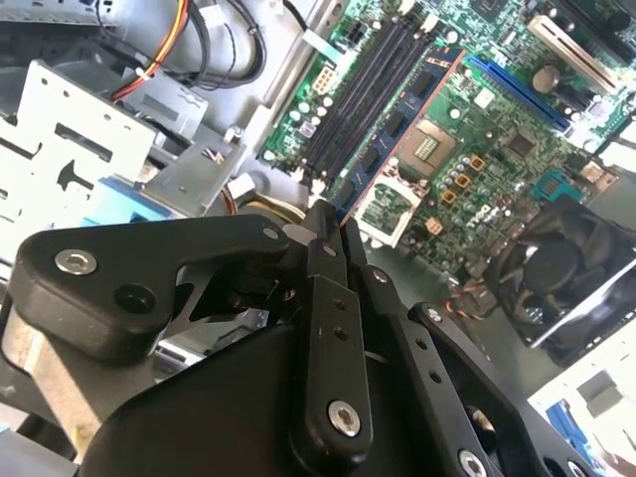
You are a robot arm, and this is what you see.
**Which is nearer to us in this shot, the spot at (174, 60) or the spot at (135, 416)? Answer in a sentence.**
Between the spot at (174, 60) and the spot at (135, 416), the one closer to the camera is the spot at (135, 416).

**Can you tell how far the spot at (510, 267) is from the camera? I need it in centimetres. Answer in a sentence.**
The spot at (510, 267) is at a depth of 31.7 cm.

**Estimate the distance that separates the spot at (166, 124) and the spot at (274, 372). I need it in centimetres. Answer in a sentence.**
The vector from the spot at (166, 124) to the spot at (274, 372) has a length of 26.5 cm.

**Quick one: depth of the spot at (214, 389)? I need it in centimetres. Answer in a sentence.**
Seen from the camera, the spot at (214, 389) lies at a depth of 6.5 cm.

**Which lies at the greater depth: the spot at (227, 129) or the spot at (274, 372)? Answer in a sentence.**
Comparing the spot at (274, 372) and the spot at (227, 129), the more distant object is the spot at (227, 129).

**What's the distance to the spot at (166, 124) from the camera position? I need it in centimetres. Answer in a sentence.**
Seen from the camera, the spot at (166, 124) lies at a depth of 29.2 cm.

